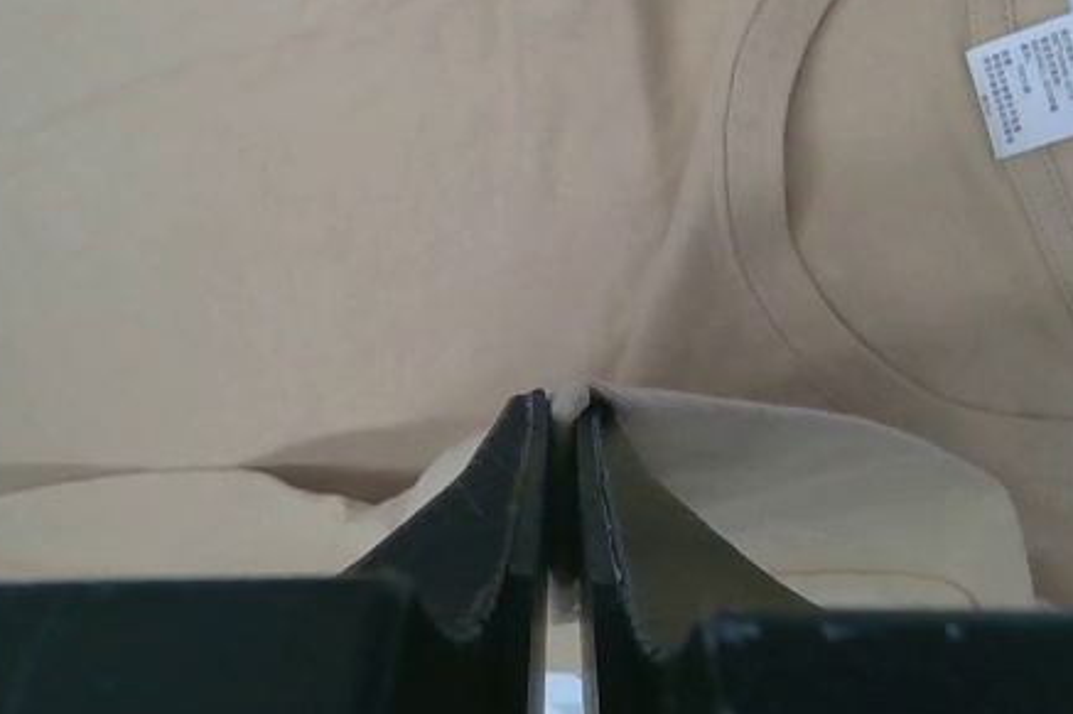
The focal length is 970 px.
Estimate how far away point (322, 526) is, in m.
0.38
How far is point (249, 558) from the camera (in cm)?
39.9
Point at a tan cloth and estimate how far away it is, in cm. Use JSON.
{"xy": [413, 62], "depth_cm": 34.0}
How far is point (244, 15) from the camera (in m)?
0.37
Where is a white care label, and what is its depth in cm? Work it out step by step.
Pixel: (1039, 82)
Edges: (1023, 31), (1059, 141)
Span in the image = sqrt((1059 - 1023)^2 + (141 - 31)^2) = 116 px
Physical span ≈ 3.1 cm
Distance from the camera = focal length * physical span / span in the image = 970 * 3.1 / 116 = 25.9 cm
